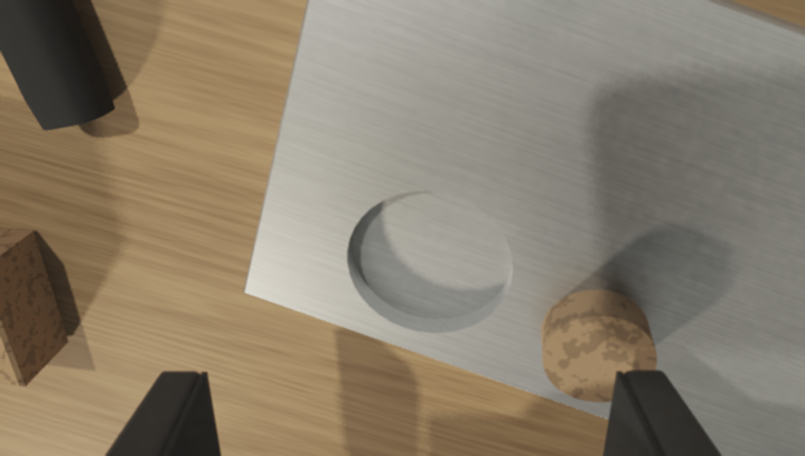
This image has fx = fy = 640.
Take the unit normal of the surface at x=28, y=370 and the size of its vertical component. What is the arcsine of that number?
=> Roughly 0 degrees.
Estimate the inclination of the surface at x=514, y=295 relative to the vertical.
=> Roughly 90 degrees.
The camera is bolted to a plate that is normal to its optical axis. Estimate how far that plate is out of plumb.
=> Roughly 60 degrees.
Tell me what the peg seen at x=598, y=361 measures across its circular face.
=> Roughly 2 centimetres.
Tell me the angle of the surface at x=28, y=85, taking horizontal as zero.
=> Roughly 5 degrees.
